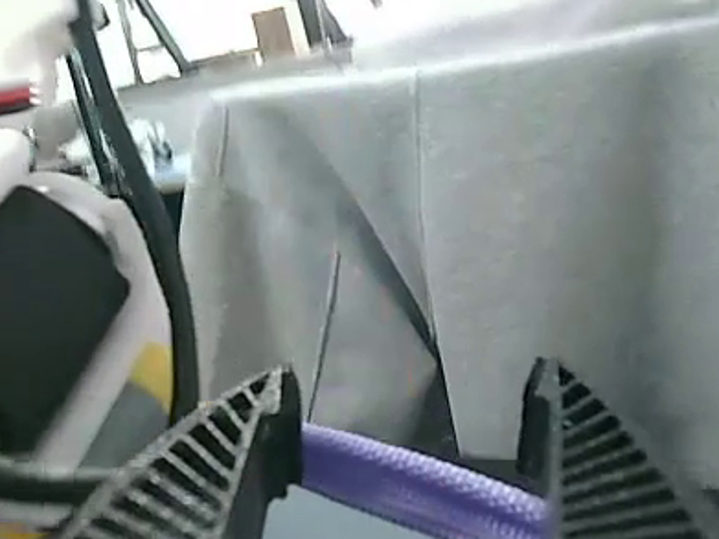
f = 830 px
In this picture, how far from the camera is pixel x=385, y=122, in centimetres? 59.9 centimetres.
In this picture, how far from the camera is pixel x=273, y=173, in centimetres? 64.4 centimetres.
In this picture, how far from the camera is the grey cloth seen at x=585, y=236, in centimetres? 55.6 centimetres.
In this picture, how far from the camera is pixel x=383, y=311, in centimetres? 64.4 centimetres.
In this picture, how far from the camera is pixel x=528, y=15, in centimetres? 62.5 centimetres.
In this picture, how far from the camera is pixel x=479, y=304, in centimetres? 58.5 centimetres.
